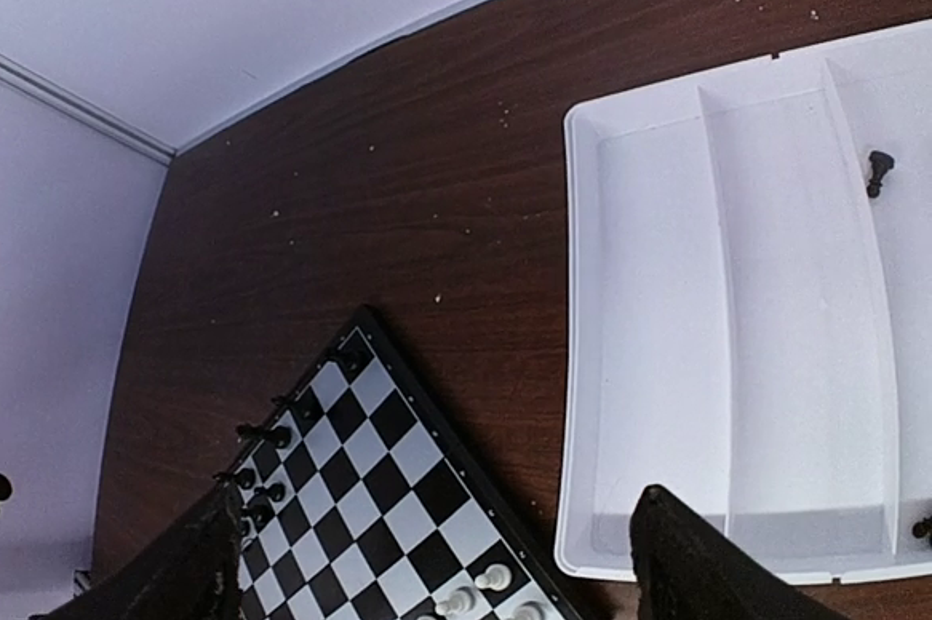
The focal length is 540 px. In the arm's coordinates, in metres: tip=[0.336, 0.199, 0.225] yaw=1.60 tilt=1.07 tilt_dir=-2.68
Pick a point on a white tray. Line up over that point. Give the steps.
White tray: at (752, 298)
Going straight down, the gripper lands at: (683, 494)
Error right in the image ~ 0.055 m
Error up in the image ~ 0.094 m
Image right, in the arm's axes = (cos(yaw), sin(yaw)) = (cos(1.60), sin(1.60)) = (-0.029, 1.000)
Image up, in the arm's axes = (-sin(yaw), cos(yaw)) = (-1.000, -0.029)
Move = error right * image right + error up * image up = 0.055 * (-0.029, 1.000) + 0.094 * (-1.000, -0.029) = (-0.096, 0.052) m
Goal = tip + move = (0.336, 0.199) + (-0.096, 0.052) = (0.240, 0.251) m
Distance to move = sqrt((-0.096)**2 + 0.052**2) = 0.109 m
Lined up before moving (within 0.02 m)? 0.109 >= 0.02, so no
